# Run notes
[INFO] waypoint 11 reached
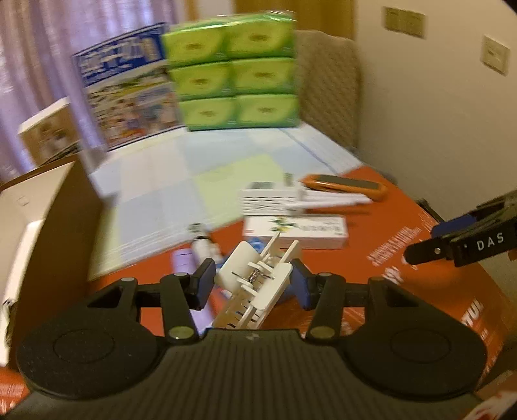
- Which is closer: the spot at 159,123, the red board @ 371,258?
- The red board @ 371,258 is nearer.
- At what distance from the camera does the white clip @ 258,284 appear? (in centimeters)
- Close to 14.9 cm.
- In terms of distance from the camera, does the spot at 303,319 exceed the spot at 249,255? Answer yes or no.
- Yes
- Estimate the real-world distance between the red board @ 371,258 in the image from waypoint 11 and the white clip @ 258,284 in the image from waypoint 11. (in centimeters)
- About 19.5 cm, straight-line.
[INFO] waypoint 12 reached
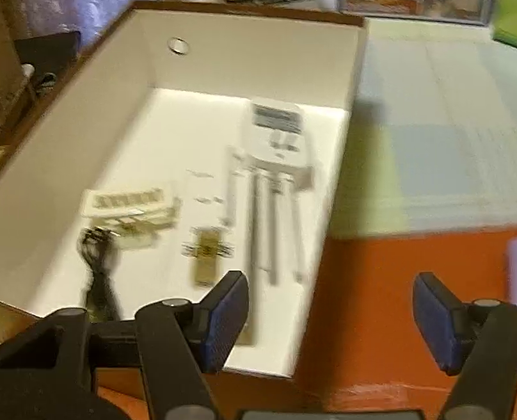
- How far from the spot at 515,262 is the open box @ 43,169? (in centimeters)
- That's roughly 39.3 cm.
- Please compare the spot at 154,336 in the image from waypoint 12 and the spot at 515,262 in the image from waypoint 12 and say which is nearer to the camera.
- That's the spot at 154,336 in the image from waypoint 12.
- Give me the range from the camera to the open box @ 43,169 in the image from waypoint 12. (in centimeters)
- I'd estimate 37.2 cm.
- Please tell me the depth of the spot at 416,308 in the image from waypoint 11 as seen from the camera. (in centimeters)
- Close to 6.1 cm.
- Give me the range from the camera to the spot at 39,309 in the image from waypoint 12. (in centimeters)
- About 37.1 cm from the camera.
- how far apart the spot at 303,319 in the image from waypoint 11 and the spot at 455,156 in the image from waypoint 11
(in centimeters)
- They're about 76.1 cm apart.
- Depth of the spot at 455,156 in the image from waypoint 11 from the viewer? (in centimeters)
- Its depth is about 57.4 cm.
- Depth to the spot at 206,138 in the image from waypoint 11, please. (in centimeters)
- The spot at 206,138 in the image from waypoint 11 sits about 52.1 cm away.
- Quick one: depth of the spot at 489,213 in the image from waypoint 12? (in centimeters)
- 39.6 cm, roughly.
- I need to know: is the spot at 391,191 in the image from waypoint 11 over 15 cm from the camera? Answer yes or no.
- Yes
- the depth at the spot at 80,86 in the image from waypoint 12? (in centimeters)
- It's about 40.2 cm away.
